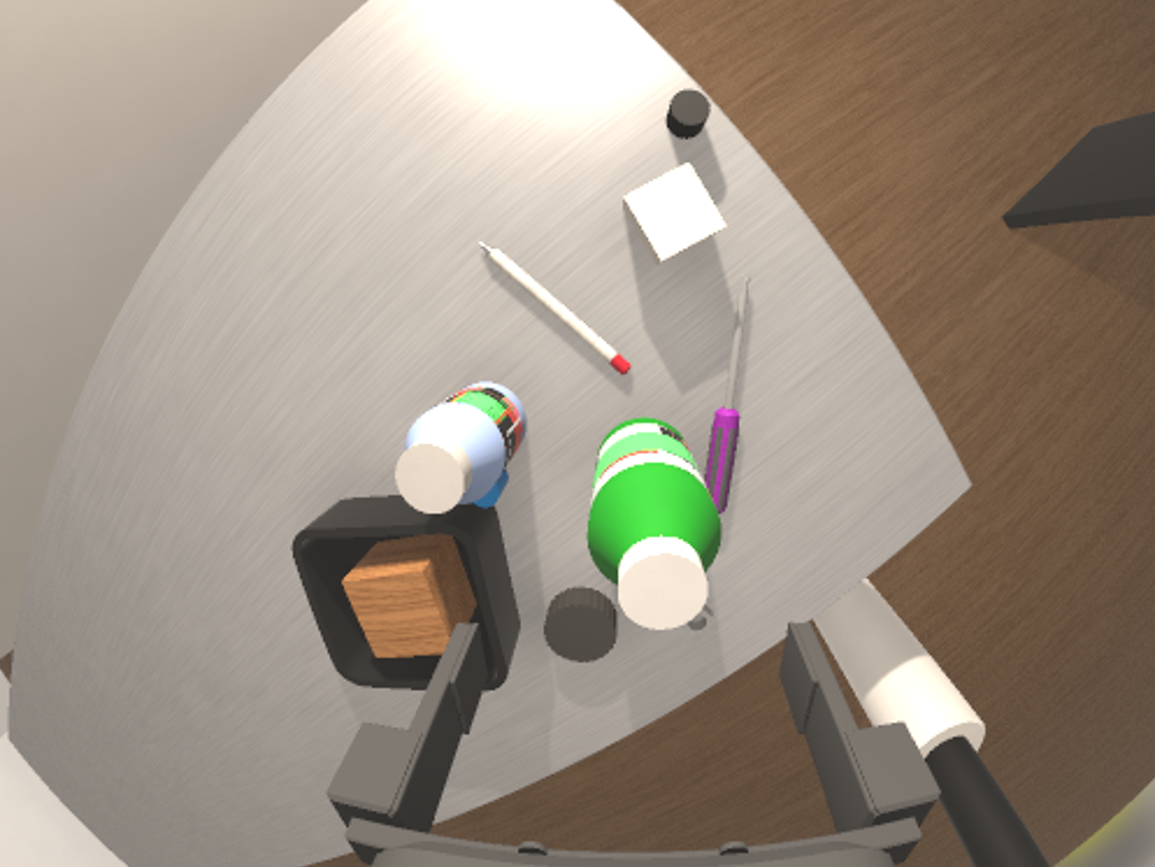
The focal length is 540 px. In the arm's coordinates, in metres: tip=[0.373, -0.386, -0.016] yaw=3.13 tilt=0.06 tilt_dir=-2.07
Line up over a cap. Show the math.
Cap: at (579, 624)
Going straight down, the gripper lands at: (631, 601)
Error right in the picture ≈ -0.029 m
Error up in the picture ≈ -0.093 m
Picture right, in the arm's axes = (cos(yaw), sin(yaw)) = (cos(3.13), sin(3.13)) = (-1.000, 0.012)
Picture up, in the arm's axes = (-sin(yaw), cos(yaw)) = (-0.012, -1.000)
Move = error right × picture right + error up × picture up = -0.029 × (-1.000, 0.012) + (-0.093) × (-0.012, -1.000) = (0.030, 0.093) m
Target = tip + move = (0.373, -0.386) + (0.030, 0.093) = (0.403, -0.293) m
Length of the move = √(0.030² + 0.093²) = 0.098 m
Lined up to begin with (within 0.02 m)? 0.098 ≥ 0.02, so no
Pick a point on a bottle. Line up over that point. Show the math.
Bottle: at (651, 524)
Going straight down, the gripper lands at: (631, 601)
Error right in the picture ≈ 0.008 m
Error up in the picture ≈ 0.019 m
Picture right, in the arm's axes = (cos(yaw), sin(yaw)) = (cos(3.13), sin(3.13)) = (-1.000, 0.012)
Picture up, in the arm's axes = (-sin(yaw), cos(yaw)) = (-0.012, -1.000)
Move = error right × picture right + error up × picture up = 0.008 × (-1.000, 0.012) + 0.019 × (-0.012, -1.000) = (-0.008, -0.019) m
Target = tip + move = (0.373, -0.386) + (-0.008, -0.019) = (0.365, -0.405) m
Length of the move = √((-0.008)² + (-0.019)²) = 0.021 m
Lined up to begin with (within 0.02 m)? 0.021 ≥ 0.02, so no
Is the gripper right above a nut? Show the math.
Nut: at (702, 624)
Going straight down, the gripper lands at: (631, 601)
Error right in the picture ≈ 0.050 m
Error up in the picture ≈ -0.106 m
Picture right, in the arm's axes = (cos(yaw), sin(yaw)) = (cos(3.13), sin(3.13)) = (-1.000, 0.012)
Picture up, in the arm's axes = (-sin(yaw), cos(yaw)) = (-0.012, -1.000)
Move = error right × picture right + error up × picture up = 0.050 × (-1.000, 0.012) + (-0.106) × (-0.012, -1.000) = (-0.049, 0.107) m
Target = tip + move = (0.373, -0.386) + (-0.049, 0.107) = (0.324, -0.279) m
Length of the move = √((-0.049)² + 0.107²) = 0.118 m
Lined up (within 0.02 m)? 0.118 ≥ 0.02, so no
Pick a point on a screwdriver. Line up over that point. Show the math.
Screwdriver: at (726, 419)
Going straight down, the gripper lands at: (631, 601)
Error right in the picture ≈ 0.056 m
Error up in the picture ≈ 0.033 m
Picture right, in the arm's axes = (cos(yaw), sin(yaw)) = (cos(3.13), sin(3.13)) = (-1.000, 0.012)
Picture up, in the arm's axes = (-sin(yaw), cos(yaw)) = (-0.012, -1.000)
Move = error right × picture right + error up × picture up = 0.056 × (-1.000, 0.012) + 0.033 × (-0.012, -1.000) = (-0.056, -0.032) m
Target = tip + move = (0.373, -0.386) + (-0.056, -0.032) = (0.317, -0.418) m
Length of the move = √((-0.056)² + (-0.032)²) = 0.064 m
Lined up to begin with (within 0.02 m)? 0.064 ≥ 0.02, so no
